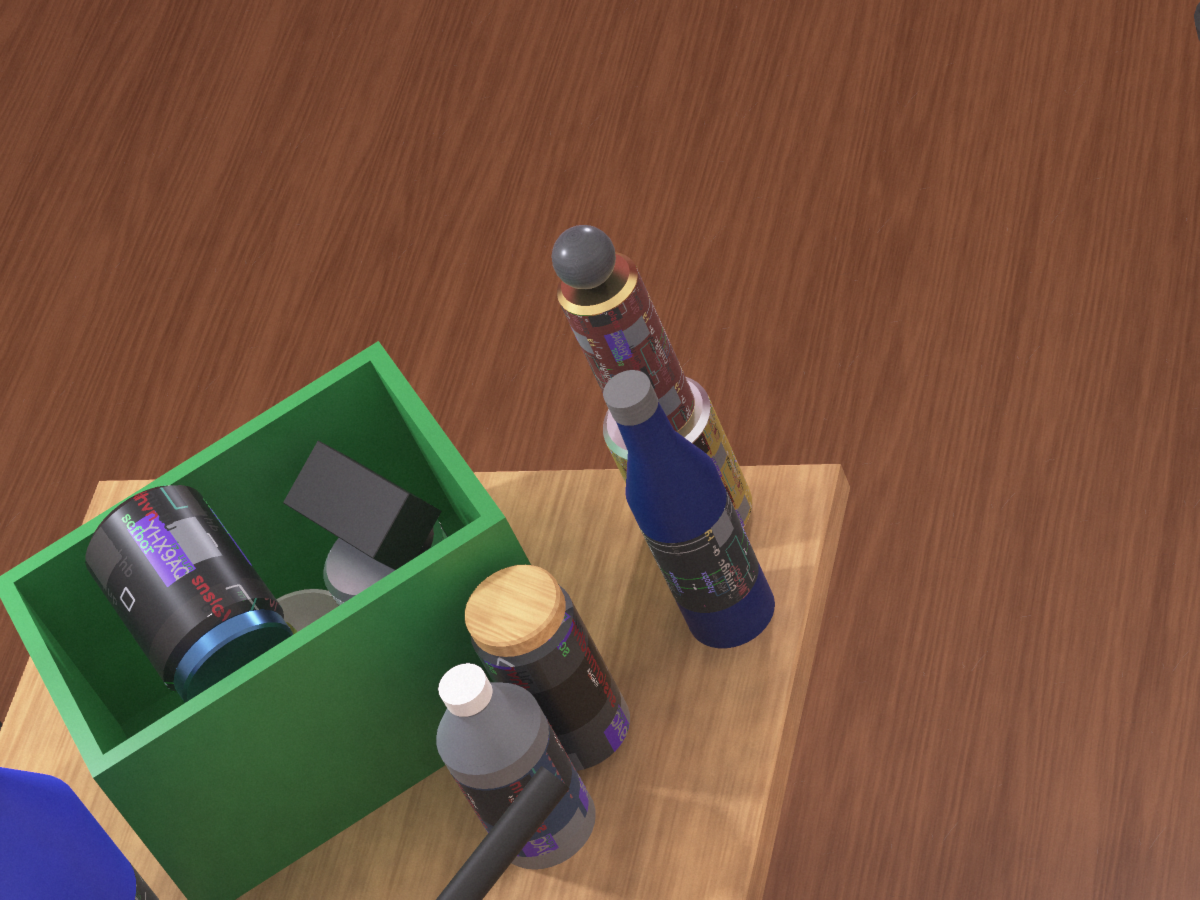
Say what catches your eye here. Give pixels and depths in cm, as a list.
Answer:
- bottle [688, 521]: 191.8 cm

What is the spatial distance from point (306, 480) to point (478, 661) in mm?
167

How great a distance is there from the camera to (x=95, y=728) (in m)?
1.95

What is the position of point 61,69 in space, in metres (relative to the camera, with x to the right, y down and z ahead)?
(-0.714, -0.504, 4.074)

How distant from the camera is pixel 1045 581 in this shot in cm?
303.3

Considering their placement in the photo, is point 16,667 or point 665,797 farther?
point 16,667

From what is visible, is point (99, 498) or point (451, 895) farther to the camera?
point (99, 498)

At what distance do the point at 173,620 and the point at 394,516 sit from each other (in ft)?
0.51

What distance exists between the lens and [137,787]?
6.259 ft

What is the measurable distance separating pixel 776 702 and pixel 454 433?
1480mm

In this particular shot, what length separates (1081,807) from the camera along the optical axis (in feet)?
9.37

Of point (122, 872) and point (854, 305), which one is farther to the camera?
point (854, 305)

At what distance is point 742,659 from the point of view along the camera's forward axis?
2005mm

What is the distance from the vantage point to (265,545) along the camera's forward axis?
209.9 centimetres

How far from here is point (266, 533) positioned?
2.09 meters

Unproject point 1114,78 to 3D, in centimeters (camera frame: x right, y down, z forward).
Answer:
(57.7, -41.7, 344.8)

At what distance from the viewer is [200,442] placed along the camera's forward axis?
139.21 inches

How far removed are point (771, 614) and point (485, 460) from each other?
1.38m
